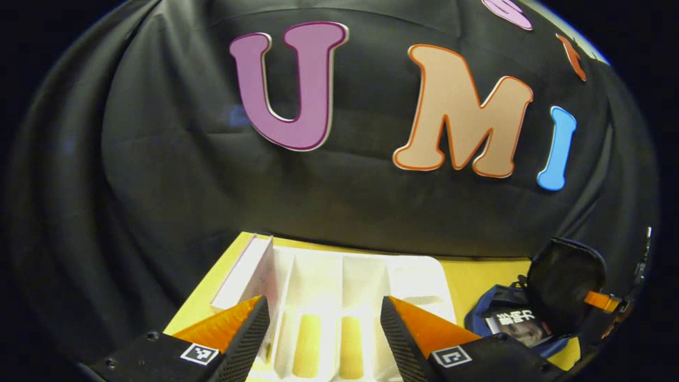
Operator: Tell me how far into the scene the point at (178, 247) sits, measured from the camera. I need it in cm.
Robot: 51.0 cm
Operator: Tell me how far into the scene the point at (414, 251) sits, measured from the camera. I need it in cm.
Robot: 60.0 cm
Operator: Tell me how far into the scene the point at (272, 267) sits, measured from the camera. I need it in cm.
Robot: 33.2 cm
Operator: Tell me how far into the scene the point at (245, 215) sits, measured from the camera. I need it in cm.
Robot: 57.6 cm
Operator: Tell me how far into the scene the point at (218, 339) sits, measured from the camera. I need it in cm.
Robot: 7.3 cm
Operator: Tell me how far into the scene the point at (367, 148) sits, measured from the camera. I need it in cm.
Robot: 44.0 cm
